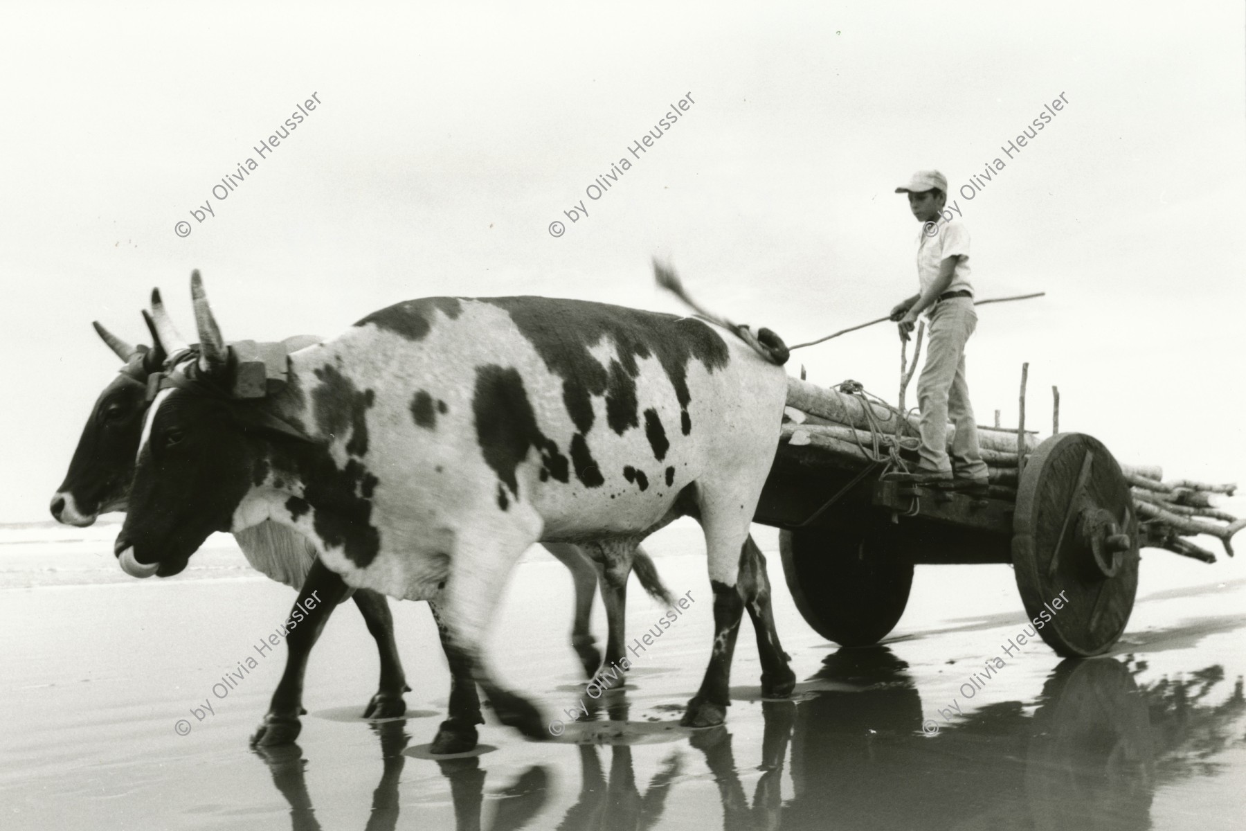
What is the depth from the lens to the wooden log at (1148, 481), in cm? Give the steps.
Edges: (1125, 476), (1172, 491)
Actual span across the line of sight ≈ 33.5 cm
Span in pixels = √((1172 - 1125)² + (491 - 476)²) = 49 px
Focal length ≈ 1230 px
Distance from the camera = focal length · actual span / span in pixels = 1230 · 33.5 / 49 = 840.9 cm
